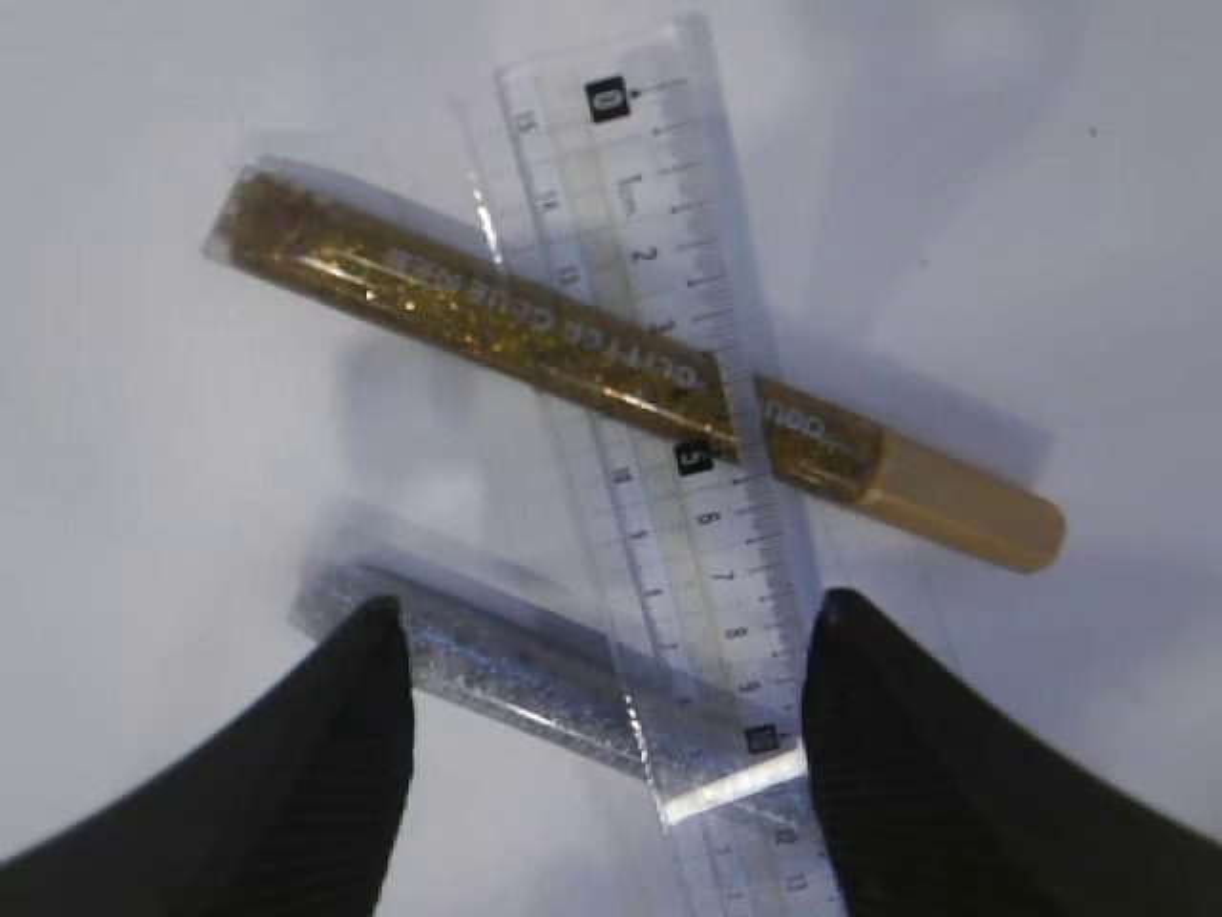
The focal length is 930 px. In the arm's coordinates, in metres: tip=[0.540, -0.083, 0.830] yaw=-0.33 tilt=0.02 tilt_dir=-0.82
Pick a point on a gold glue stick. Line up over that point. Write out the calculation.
Gold glue stick: at (575, 365)
Where the gripper would land: (598, 488)
Offset right in the picture ≈ -0.004 m
Offset up in the picture ≈ 0.025 m
Picture right, in the arm's axes = (cos(yaw), sin(yaw)) = (cos(-0.33), sin(-0.33)) = (0.946, -0.324)
Picture up, in the arm's axes = (-sin(yaw), cos(yaw)) = (0.324, 0.946)
Move = offset right * picture right + offset up * picture up = -0.004 * (0.946, -0.324) + 0.025 * (0.324, 0.946) = (0.004, 0.025) m
New position = tip + move = (0.540, -0.083) + (0.004, 0.025) = (0.544, -0.058) m
Length of the move = sqrt(0.004^2 + 0.025^2) = 0.025 m
Lined up already (within 0.02 m)? 0.025 >= 0.02, so no
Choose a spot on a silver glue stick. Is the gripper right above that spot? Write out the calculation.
Silver glue stick: at (518, 669)
Where the gripper would land: (598, 488)
Offset right in the picture ≈ -0.014 m
Offset up in the picture ≈ -0.028 m
Picture right, in the arm's axes = (cos(yaw), sin(yaw)) = (cos(-0.33), sin(-0.33)) = (0.946, -0.324)
Picture up, in the arm's axes = (-sin(yaw), cos(yaw)) = (0.324, 0.946)
Move = offset right * picture right + offset up * picture up = -0.014 * (0.946, -0.324) + (-0.028) * (0.324, 0.946) = (-0.022, -0.022) m
New position = tip + move = (0.540, -0.083) + (-0.022, -0.022) = (0.518, -0.105) m
Length of the move = sqrt((-0.022)^2 + (-0.022)^2) = 0.031 m
Lined up (within 0.02 m)? 0.031 >= 0.02, so no
